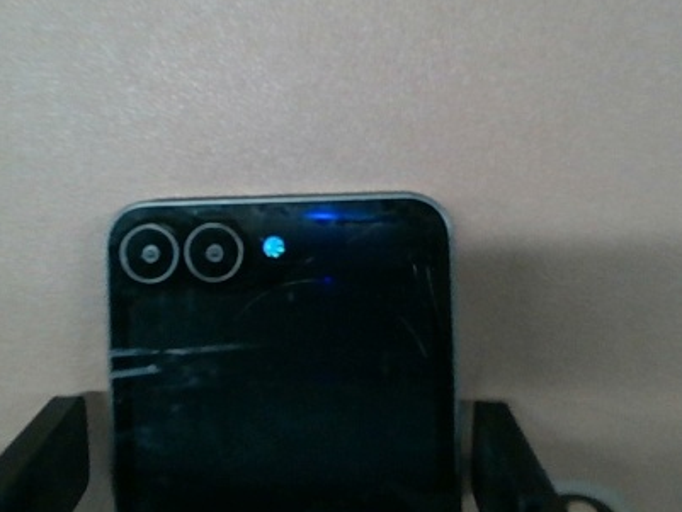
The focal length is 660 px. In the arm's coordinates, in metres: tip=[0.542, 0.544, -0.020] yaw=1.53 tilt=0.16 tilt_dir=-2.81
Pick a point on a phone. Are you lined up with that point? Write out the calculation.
Phone: at (281, 327)
Going straight down, the gripper lands at: (285, 417)
Error right in the picture ≈ 0.003 m
Error up in the picture ≈ 0.028 m
Picture right, in the arm's axes = (cos(yaw), sin(yaw)) = (cos(1.53), sin(1.53)) = (0.041, 0.999)
Picture up, in the arm's axes = (-sin(yaw), cos(yaw)) = (-0.999, 0.041)
Move = error right · picture right + error up · picture up = 0.003 · (0.041, 0.999) + 0.028 · (-0.999, 0.041) = (-0.028, 0.004) m
New position = tip + move = (0.542, 0.544) + (-0.028, 0.004) = (0.514, 0.548) m
Length of the move = √((-0.028)² + 0.004²) = 0.028 m
Lined up (within 0.02 m)? 0.028 ≥ 0.02, so no
